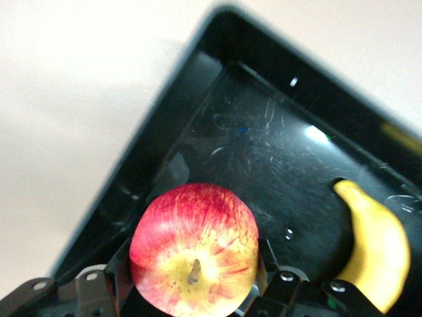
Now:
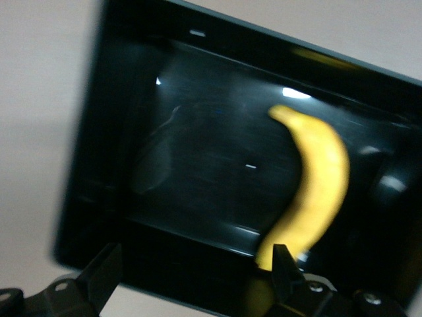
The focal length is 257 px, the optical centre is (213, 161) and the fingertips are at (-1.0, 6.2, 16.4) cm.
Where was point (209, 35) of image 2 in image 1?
[301, 86]
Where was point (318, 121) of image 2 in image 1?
[388, 211]
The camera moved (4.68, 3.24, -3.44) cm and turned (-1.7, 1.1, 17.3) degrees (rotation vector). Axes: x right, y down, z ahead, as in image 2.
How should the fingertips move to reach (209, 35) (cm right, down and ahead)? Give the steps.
Match in image 1: (301, 86)
Lens distortion: small
Without the rotation = (301, 86) rotated by (1.7, -1.1, -17.3) degrees = (269, 56)
Disparity in x = 269 − 209 = 60 px
Pixels from centre = 269 − 213 = 56 px
Depth = (focal length × move right − pixels from centre × move ahead) ÷ disparity = (257 × 4.68 − 56 × (-3.44)) ÷ 60 = (1202.76 − (-192.64)) ÷ 60 = 1395.4 ÷ 60 = 23.3 cm
Right of the camera = (x − centre x) × depth ÷ focal length = (209 − 213) × 23.3 ÷ 257 = -0.4 cm
Down from the camera = (y − centre y) × depth ÷ focal length = (35 − 161) × 23.3 ÷ 257 = -11.4 cm
Offset = (right, down, depth) − fingertips = (-0.4, -11.4, 23.3) − (-1.0, 6.2, 16.4) = (0.6, -17.6, 6.9) cm
Between the fingers? no
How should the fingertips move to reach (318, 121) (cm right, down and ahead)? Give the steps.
Match in image 1: (388, 211)
Lens distortion: small
Without the rotation = (388, 211) rotated by (1.7, -1.1, -17.3) degrees = (386, 150)
Disparity in x = 386 − 318 = 68 px
Pixels from centre = 386 − 213 = 173 px
Depth = (focal length × move right − pixels from centre × move ahead) ÷ disparity = (257 × 4.68 − 173 × (-3.44)) ÷ 68 = (1202.76 − (-595.12)) ÷ 68 = 1797.88 ÷ 68 = 26.4 cm
Right of the camera ≈ 11.0 cm
Down from the camera ≈ -4.2 cm
Offset = (right, down, depth) − fingertips = (11.0, -4.2, 26.4) − (-1.0, 6.2, 16.4) = (12.0, -10.4, 10.0) cm
Between the fingers? no
